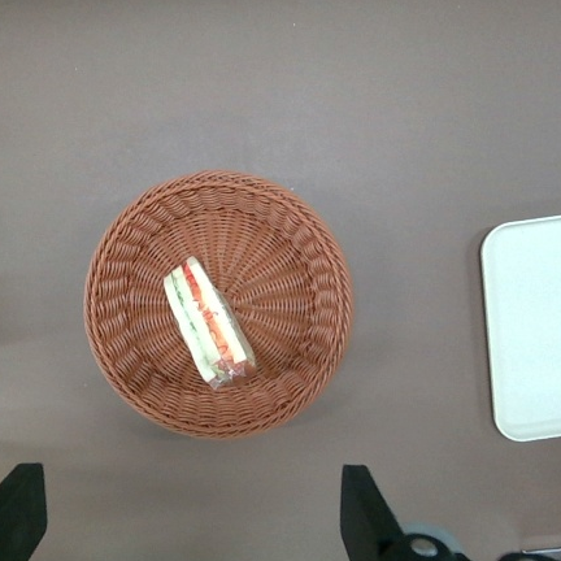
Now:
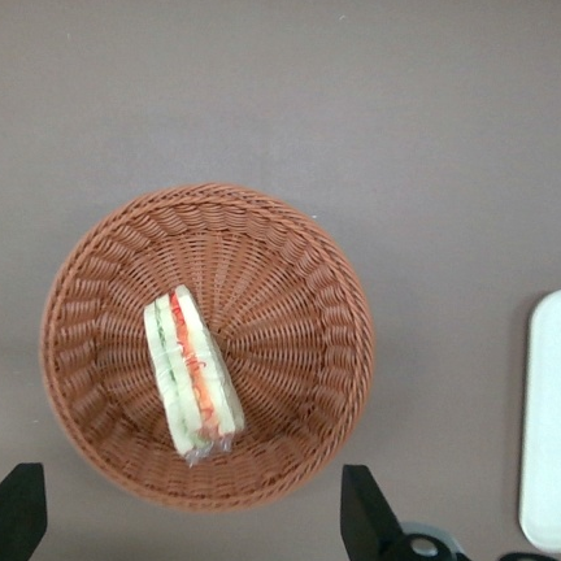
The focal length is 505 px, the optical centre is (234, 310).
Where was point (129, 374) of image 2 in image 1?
[157, 336]
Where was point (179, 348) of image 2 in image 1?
[195, 304]
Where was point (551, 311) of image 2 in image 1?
[498, 241]
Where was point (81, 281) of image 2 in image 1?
[110, 263]
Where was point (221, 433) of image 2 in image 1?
[236, 361]
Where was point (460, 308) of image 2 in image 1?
[422, 249]
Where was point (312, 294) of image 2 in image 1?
[297, 251]
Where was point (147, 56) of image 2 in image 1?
[140, 76]
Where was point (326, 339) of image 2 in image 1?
[314, 287]
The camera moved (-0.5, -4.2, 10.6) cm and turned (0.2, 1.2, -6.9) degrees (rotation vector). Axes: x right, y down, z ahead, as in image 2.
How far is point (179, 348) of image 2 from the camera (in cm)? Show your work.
Same point in image 1: (195, 304)
Lens distortion: small
With the camera's turn undone = (195, 304) rotated by (-0.2, -1.2, 6.9) degrees = (185, 300)
Disparity in y = 300 - 348 = -48 px
Pixels from centre = 300 - 310 = -10 px
Depth = (focal length * move down - pixels from centre * move ahead) / disparity = (505 * (-4.2) - (-10) * 10.6) / (-48) = (-2121 - (-106)) / (-48) = -2015 / (-48) = 42.0 cm
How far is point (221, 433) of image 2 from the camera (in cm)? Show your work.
Same point in image 1: (236, 361)
Lens distortion: small
With the camera's turn undone = (236, 361) rotated by (-0.2, -1.2, 6.9) degrees = (219, 362)
Disparity in y = 362 - 433 = -71 px
Pixels from centre = 362 - 310 = 52 px
Depth = (focal length * move down - pixels from centre * move ahead) / disparity = (505 * (-4.2) - 52 * 10.6) / (-71) = (-2121 - 551.2) / (-71) = -2672.2 / (-71) = 37.6 cm
